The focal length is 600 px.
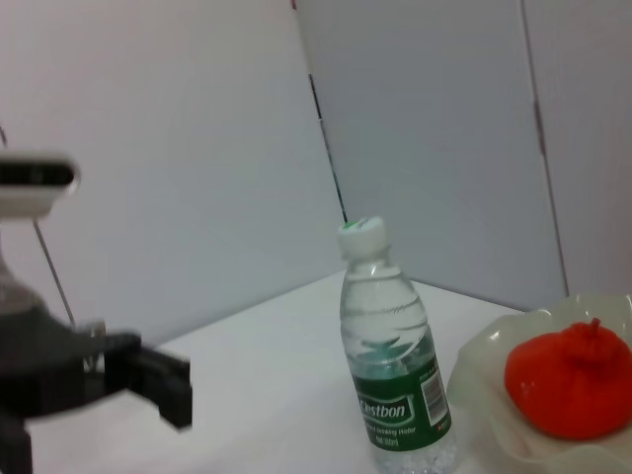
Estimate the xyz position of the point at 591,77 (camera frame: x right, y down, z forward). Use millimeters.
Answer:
(205, -123, 461)

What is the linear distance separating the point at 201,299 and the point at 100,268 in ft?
0.467

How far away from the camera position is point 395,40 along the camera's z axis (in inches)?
25.99

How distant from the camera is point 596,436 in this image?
1.303 ft

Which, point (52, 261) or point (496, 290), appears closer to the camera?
point (496, 290)

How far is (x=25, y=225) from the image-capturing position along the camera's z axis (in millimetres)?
747

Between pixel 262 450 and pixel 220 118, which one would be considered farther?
pixel 220 118

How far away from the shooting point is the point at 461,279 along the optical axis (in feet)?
2.306

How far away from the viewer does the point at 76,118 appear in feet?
2.446

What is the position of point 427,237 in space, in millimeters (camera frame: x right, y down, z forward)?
(129, -1, 737)

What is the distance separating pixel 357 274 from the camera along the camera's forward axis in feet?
1.281

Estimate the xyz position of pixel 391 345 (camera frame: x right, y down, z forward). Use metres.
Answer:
(0.044, 0.069, 0.385)

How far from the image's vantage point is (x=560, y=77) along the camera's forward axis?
19.16 inches

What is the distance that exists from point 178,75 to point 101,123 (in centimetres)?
11.7

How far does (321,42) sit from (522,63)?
356 millimetres

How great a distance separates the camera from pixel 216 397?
616mm

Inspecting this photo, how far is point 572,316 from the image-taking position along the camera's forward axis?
0.477 metres

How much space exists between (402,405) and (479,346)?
0.339ft

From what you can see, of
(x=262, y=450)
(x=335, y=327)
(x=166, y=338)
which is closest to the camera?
(x=262, y=450)

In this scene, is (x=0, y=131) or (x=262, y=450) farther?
(x=0, y=131)

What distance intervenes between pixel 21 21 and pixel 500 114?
0.555 metres

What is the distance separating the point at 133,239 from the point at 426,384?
1.720 feet

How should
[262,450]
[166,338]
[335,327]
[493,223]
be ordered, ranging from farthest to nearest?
[166,338], [335,327], [493,223], [262,450]
